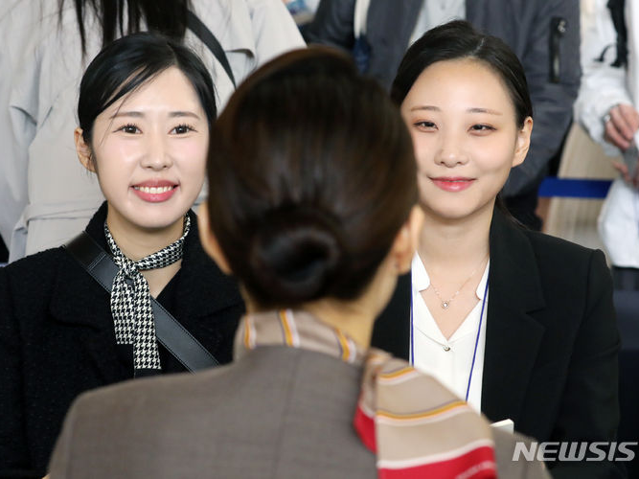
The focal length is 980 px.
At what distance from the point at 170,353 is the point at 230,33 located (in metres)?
0.87

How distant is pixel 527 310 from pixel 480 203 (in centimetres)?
22

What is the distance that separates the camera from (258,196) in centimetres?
95

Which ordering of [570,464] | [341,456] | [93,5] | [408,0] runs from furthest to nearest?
[408,0] → [93,5] → [570,464] → [341,456]

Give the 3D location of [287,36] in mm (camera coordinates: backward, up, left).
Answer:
(-2453, 506, 79)

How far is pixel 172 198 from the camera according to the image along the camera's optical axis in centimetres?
189

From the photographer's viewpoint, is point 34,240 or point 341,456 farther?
point 34,240

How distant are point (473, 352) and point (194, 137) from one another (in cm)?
68

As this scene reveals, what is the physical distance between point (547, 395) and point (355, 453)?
0.96 m

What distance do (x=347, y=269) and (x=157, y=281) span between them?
102 cm

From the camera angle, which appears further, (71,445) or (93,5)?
(93,5)

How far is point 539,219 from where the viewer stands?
3.39 meters

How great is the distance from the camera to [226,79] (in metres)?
2.27

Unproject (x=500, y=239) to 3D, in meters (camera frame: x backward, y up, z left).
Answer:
(-1.94, 0.00, -0.36)

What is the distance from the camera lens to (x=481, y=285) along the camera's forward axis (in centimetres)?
193

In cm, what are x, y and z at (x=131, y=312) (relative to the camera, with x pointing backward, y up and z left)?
(-183, -14, 35)

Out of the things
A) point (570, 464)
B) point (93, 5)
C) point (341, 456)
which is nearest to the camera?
point (341, 456)

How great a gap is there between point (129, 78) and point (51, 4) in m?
0.48

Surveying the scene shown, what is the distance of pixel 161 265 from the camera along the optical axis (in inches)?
75.1

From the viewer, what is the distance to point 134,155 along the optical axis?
1862mm

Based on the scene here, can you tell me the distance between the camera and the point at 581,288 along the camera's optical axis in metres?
1.88

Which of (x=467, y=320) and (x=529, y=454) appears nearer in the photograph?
(x=529, y=454)

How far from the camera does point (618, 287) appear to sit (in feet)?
10.8
